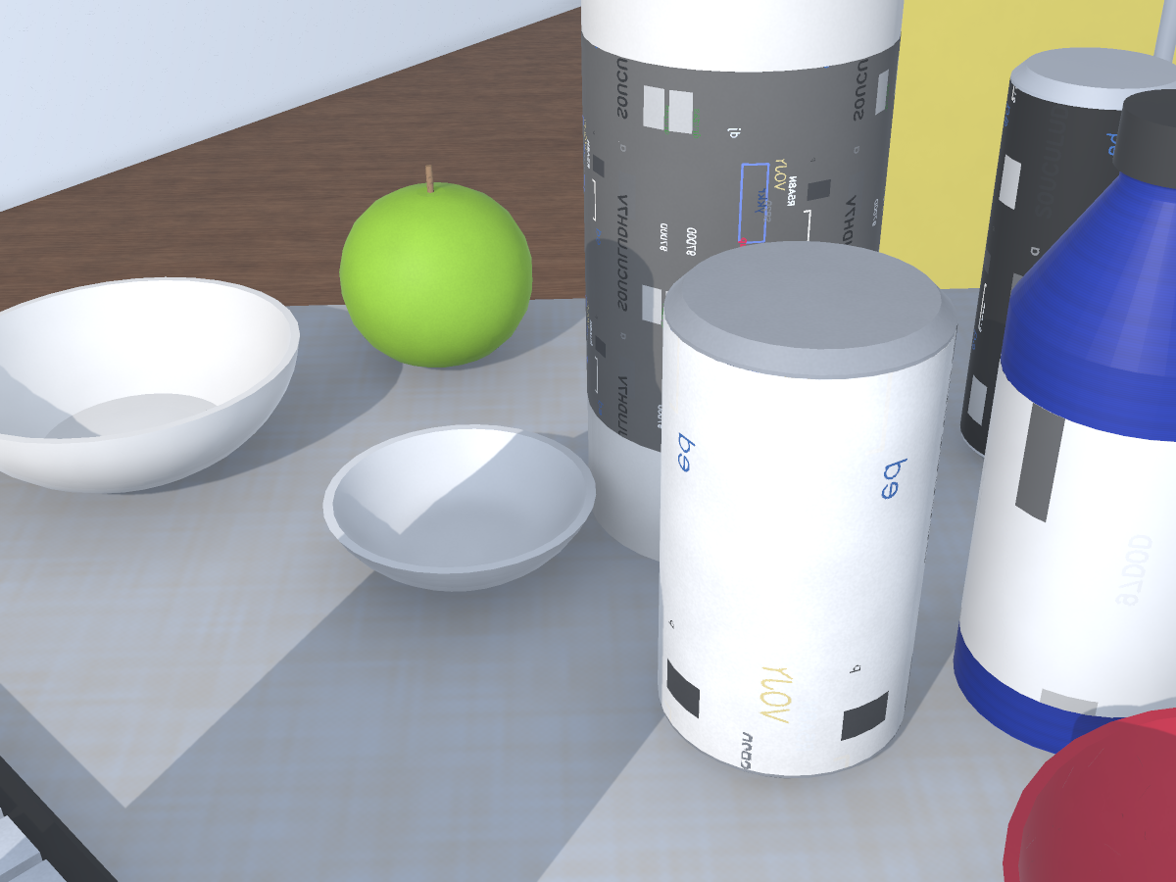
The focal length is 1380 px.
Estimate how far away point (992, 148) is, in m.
2.125
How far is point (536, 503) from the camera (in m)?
0.447
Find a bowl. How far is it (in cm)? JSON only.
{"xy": [138, 380], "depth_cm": 52.2}
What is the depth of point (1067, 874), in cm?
29.4
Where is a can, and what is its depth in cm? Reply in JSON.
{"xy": [797, 500], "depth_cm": 30.2}
